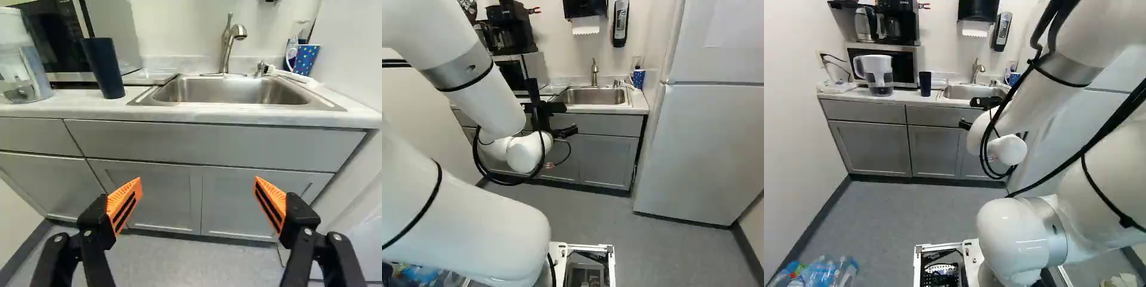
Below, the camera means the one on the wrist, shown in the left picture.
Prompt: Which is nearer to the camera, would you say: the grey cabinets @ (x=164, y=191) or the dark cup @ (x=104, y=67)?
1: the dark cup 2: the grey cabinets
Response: 1

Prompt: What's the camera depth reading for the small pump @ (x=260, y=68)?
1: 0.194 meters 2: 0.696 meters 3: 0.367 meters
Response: 2

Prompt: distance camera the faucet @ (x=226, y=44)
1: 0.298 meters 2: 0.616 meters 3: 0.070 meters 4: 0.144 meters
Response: 2

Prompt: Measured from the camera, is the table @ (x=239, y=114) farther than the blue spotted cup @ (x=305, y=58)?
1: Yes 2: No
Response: 2

